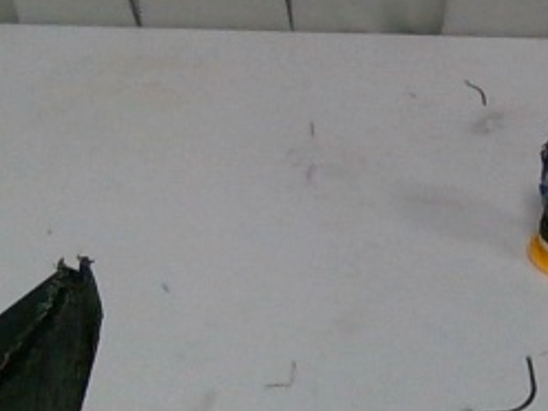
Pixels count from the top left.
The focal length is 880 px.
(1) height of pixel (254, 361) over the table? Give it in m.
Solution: 0.000 meters
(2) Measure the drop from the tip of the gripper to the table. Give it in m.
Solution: 0.260 meters
